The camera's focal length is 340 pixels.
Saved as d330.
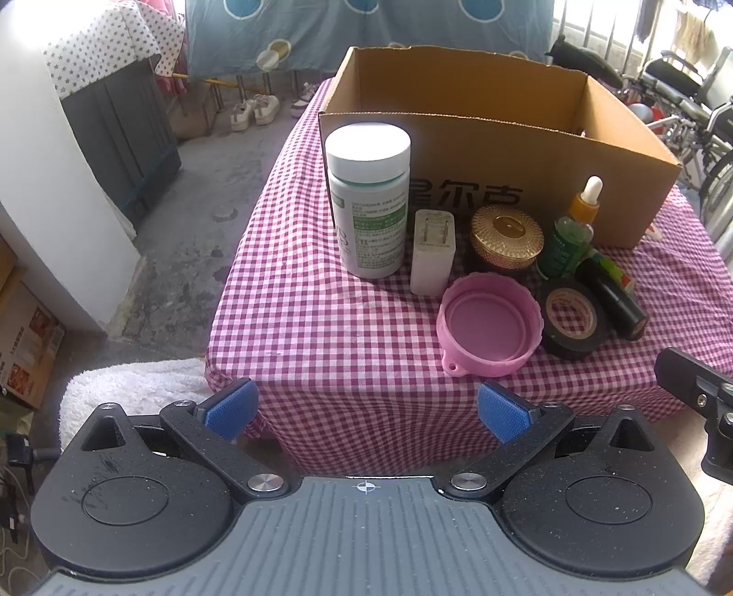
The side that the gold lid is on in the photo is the right.
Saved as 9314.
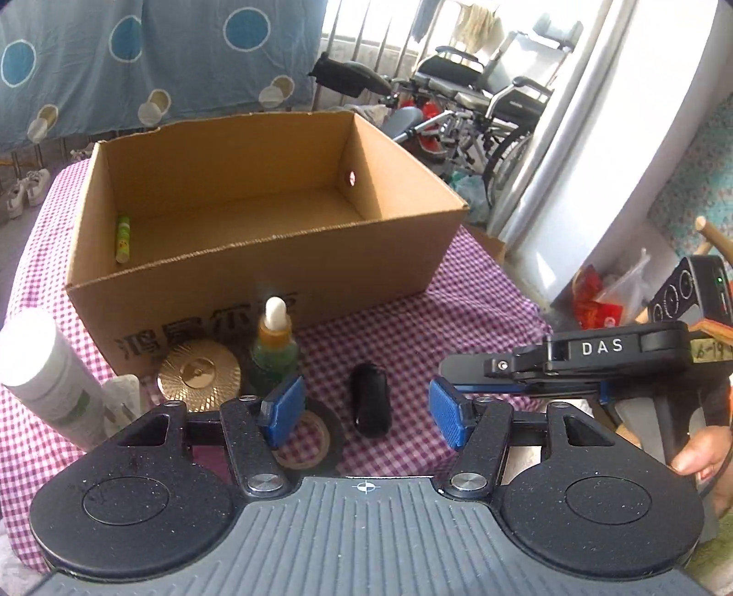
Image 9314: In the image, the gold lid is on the left.
